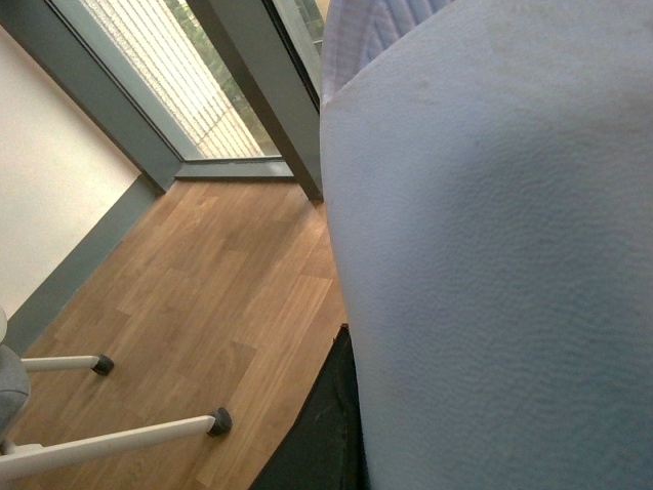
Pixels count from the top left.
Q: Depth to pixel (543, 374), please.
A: Roughly 6.0 cm.
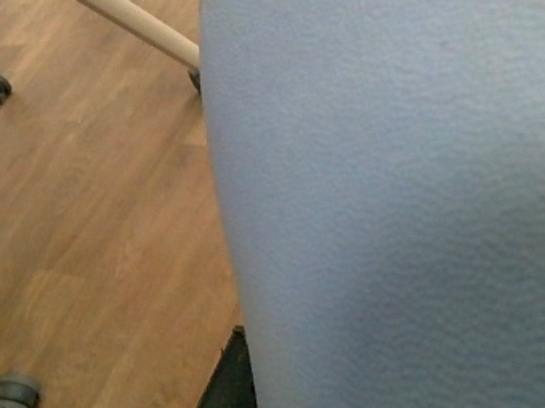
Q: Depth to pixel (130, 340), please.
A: Roughly 70.1 cm.
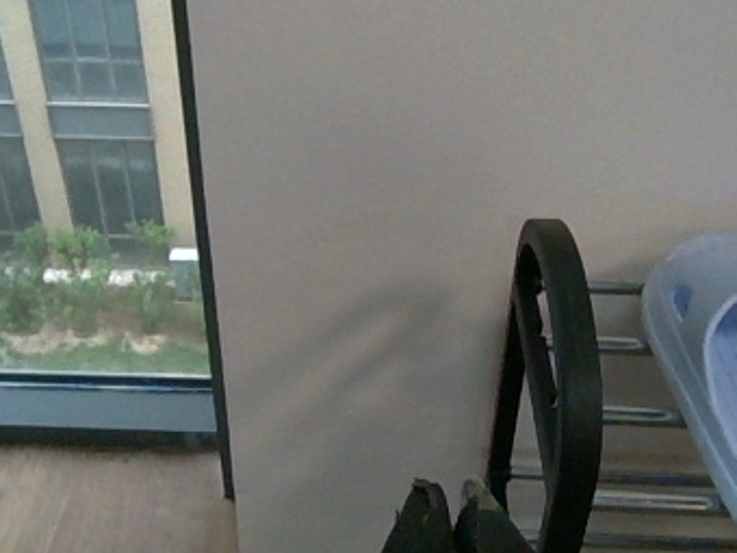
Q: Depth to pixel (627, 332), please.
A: Roughly 54.3 cm.
